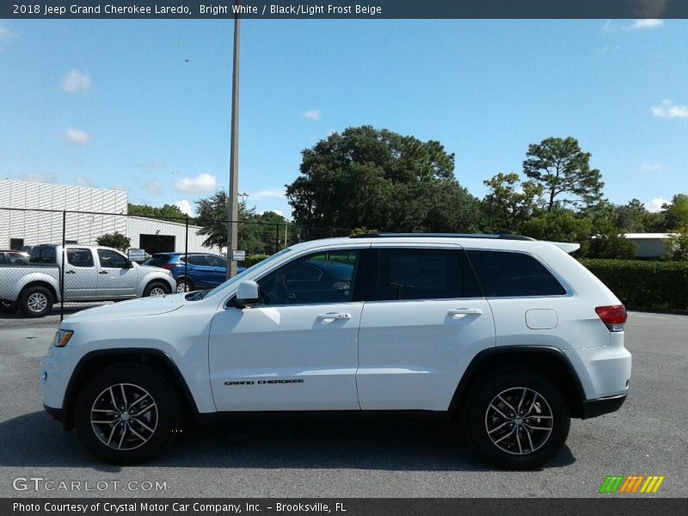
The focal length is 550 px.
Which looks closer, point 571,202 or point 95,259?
point 95,259

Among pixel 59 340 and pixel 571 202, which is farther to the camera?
pixel 571 202

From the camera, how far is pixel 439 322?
169 inches

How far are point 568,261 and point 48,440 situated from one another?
4.74 m

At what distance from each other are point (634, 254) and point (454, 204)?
18481 mm

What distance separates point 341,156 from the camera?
208ft

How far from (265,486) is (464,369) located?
1.72 m

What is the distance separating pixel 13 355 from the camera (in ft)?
28.3

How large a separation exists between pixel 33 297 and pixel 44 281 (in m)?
0.42

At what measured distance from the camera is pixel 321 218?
6328 cm

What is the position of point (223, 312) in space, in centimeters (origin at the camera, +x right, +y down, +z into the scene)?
(-96, 43, 438)

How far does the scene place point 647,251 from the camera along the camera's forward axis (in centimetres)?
5894

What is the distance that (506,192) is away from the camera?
5509 cm

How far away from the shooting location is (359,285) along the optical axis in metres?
4.53

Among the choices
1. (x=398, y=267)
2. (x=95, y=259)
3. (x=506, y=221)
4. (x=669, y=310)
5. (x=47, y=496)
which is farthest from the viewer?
(x=506, y=221)

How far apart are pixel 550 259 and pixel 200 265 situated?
16.4m

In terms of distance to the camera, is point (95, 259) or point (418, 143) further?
point (418, 143)

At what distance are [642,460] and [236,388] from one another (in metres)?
3.39

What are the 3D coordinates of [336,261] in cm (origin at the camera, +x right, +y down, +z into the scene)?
(-6, 3, 471)

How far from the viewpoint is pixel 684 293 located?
17969 millimetres

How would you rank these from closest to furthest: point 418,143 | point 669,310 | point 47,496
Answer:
point 47,496 → point 669,310 → point 418,143

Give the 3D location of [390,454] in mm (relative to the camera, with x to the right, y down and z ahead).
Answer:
(388, 1655, 4652)

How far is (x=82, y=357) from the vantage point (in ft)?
14.1
